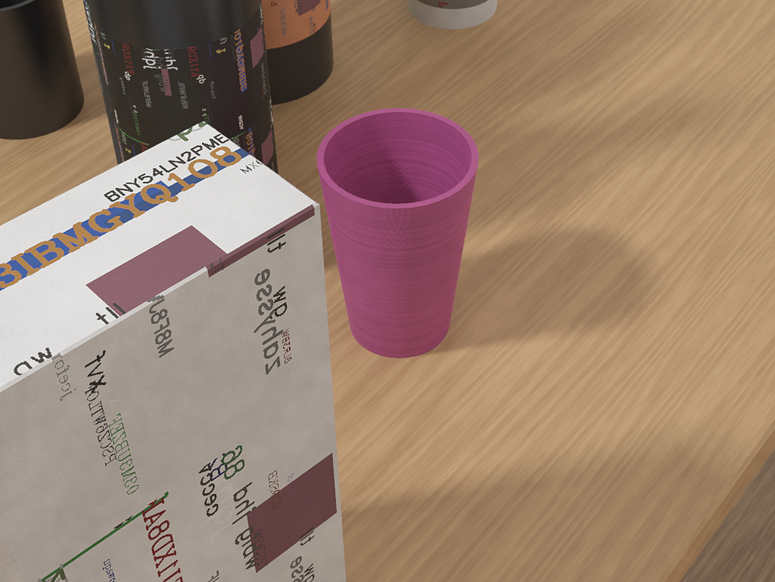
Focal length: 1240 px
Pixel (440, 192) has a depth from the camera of 590mm.
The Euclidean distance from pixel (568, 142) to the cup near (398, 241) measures 221mm.
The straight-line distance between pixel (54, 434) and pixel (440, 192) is 298mm.
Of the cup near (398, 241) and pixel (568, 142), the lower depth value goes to the cup near (398, 241).
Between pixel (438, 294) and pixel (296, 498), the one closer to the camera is pixel (296, 498).
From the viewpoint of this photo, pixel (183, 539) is 395mm away.
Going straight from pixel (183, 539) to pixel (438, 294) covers 216mm.
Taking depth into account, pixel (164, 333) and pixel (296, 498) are 115mm apart.
